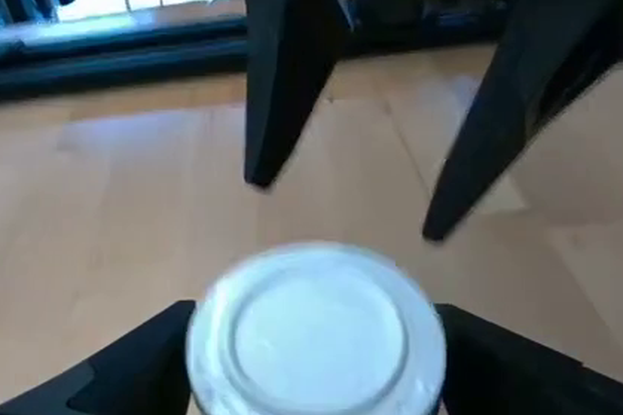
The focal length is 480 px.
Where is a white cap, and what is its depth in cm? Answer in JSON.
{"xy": [317, 333], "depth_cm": 8.3}
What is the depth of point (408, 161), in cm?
28.8
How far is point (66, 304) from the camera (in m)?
0.239
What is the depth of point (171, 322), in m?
0.093
